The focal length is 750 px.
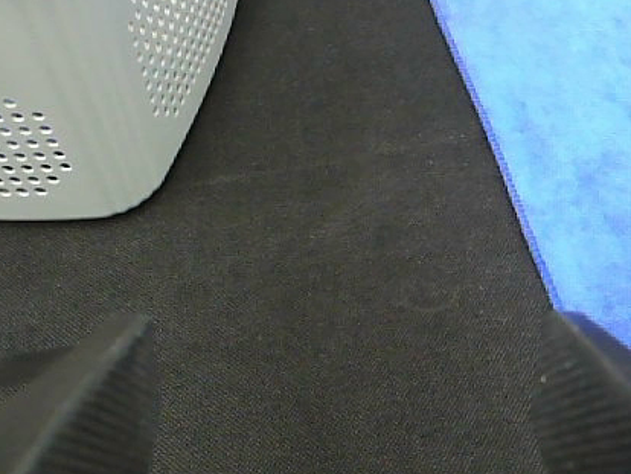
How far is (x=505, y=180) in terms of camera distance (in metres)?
0.458

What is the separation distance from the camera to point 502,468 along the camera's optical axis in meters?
0.360

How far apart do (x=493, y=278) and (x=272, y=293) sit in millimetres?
123

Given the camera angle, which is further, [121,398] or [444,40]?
[444,40]

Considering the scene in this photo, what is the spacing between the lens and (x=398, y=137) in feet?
1.591

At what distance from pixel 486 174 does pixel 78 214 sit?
0.812ft

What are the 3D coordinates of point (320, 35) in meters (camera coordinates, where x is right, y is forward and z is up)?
(0.004, 0.549, 0.150)

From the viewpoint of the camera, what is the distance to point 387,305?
0.414 metres

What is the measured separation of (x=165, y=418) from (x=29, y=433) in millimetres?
313

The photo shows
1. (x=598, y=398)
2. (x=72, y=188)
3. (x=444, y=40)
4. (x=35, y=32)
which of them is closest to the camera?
(x=598, y=398)

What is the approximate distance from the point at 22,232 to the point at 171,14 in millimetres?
158

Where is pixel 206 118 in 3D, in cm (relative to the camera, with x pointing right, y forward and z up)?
(-7.4, 50.6, 8.0)

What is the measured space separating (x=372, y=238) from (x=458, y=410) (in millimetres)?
111

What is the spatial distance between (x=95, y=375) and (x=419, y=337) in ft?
1.040

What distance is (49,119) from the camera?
0.390 metres

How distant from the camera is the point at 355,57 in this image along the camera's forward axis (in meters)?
0.533

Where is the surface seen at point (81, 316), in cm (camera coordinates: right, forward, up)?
(-12.8, 42.4, -4.3)

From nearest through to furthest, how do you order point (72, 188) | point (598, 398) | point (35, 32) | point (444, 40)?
point (598, 398) → point (35, 32) → point (72, 188) → point (444, 40)

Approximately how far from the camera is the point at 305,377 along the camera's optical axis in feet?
1.292

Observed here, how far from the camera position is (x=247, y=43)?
0.548 meters

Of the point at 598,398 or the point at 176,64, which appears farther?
the point at 176,64

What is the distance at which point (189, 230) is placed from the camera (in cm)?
45.3

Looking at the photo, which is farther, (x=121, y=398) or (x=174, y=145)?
(x=174, y=145)
